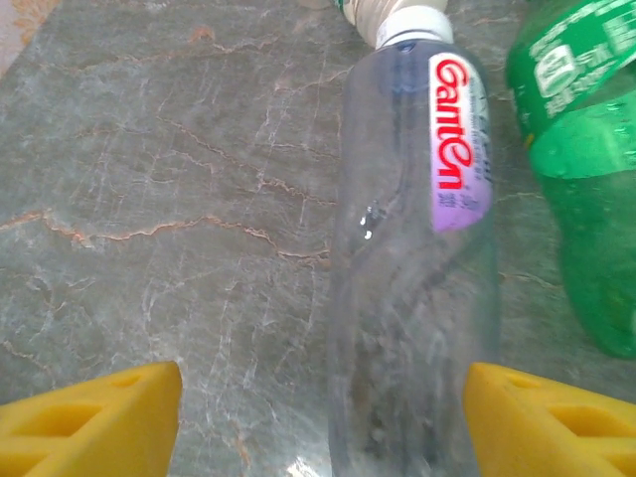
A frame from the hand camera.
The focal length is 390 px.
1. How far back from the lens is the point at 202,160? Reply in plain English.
It's 21.7 centimeters away.
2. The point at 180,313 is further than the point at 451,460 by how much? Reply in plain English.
9.6 centimeters farther.
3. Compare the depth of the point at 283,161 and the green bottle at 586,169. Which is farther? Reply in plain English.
That would be the point at 283,161.
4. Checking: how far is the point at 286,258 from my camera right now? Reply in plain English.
Its depth is about 18.1 centimeters.
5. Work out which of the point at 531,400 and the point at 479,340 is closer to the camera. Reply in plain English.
Closer: the point at 531,400
